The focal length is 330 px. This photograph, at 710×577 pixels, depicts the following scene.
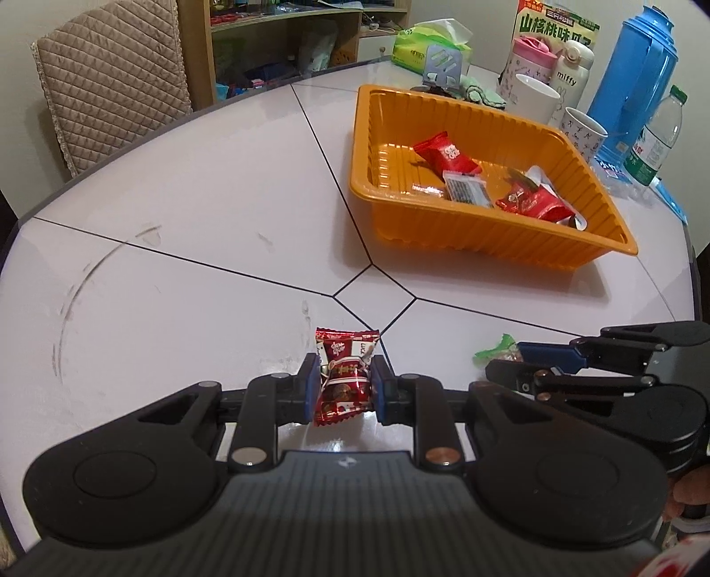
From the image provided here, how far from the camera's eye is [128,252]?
248mm

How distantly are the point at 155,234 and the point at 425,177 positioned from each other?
0.274 meters

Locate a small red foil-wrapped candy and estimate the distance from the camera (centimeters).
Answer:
[344, 377], 14.9 centimeters

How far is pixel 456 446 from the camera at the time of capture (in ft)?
0.206

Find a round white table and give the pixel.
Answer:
[187, 249]

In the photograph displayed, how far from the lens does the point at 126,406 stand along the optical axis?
175mm

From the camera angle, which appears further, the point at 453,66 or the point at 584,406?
the point at 453,66

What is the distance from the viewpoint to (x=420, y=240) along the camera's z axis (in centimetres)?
26.8

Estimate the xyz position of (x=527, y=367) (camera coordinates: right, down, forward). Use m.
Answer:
(0.107, 0.052, 0.170)

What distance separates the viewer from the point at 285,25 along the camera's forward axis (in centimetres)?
108.6

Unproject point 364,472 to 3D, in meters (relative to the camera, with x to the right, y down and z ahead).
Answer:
(0.003, 0.037, 0.056)

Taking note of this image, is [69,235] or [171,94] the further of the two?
[171,94]

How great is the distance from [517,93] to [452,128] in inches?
7.96

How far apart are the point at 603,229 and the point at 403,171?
0.223 metres

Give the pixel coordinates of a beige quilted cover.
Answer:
[116,84]

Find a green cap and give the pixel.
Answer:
(678, 94)

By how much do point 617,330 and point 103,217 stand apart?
451 millimetres

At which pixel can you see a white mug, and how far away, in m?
(533, 100), 0.402 m

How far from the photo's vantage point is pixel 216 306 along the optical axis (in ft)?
0.748

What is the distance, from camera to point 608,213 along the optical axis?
9.91 inches

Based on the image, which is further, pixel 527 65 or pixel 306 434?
pixel 527 65

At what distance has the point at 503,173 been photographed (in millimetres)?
362

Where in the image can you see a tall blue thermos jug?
(633, 84)
